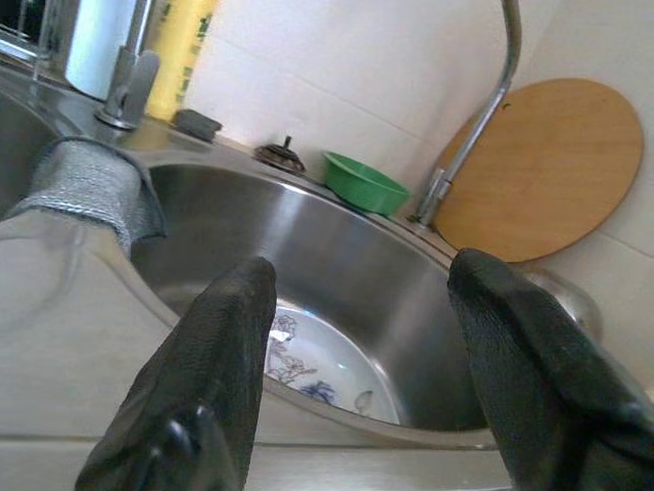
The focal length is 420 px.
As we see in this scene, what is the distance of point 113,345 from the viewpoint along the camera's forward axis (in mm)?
157

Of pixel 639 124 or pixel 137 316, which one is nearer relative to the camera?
pixel 137 316

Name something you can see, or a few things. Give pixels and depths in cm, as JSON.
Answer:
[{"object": "patterned plate", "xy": [327, 374], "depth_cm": 43.5}]

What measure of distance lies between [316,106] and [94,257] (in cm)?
45.1

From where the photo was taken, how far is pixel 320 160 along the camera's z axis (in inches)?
24.98

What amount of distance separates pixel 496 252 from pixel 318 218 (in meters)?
0.244

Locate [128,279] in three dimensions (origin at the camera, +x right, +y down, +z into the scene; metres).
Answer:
(-0.098, 0.020, 0.202)

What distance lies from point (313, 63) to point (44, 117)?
13.29 inches

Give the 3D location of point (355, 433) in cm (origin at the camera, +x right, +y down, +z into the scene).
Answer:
(1.1, 8.0, 17.0)

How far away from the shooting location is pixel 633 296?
443 millimetres

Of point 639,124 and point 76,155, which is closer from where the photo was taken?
point 76,155

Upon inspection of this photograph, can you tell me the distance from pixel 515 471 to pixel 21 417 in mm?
128

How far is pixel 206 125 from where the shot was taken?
0.519m

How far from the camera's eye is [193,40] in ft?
1.526

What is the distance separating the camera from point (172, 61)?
462 mm

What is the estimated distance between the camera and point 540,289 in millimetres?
76

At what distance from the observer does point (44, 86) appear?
1.353 ft

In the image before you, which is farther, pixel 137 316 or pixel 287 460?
pixel 137 316
